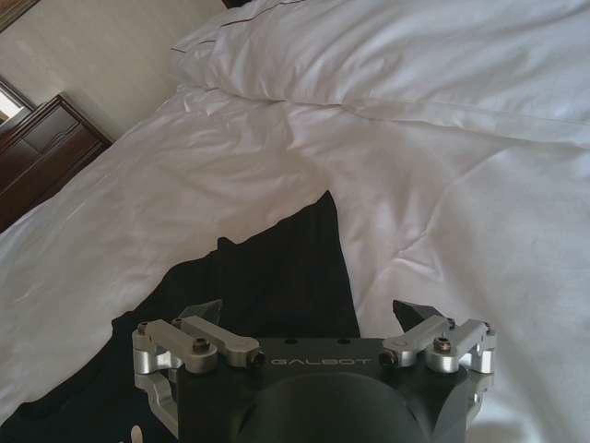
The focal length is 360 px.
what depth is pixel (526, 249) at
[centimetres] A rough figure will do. 24
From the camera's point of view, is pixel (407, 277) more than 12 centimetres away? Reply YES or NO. YES.
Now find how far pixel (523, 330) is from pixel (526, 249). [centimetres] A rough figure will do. 6
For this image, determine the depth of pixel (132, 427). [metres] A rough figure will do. 0.36
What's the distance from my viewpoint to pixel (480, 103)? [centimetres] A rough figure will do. 33
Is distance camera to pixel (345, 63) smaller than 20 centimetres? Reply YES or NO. NO.
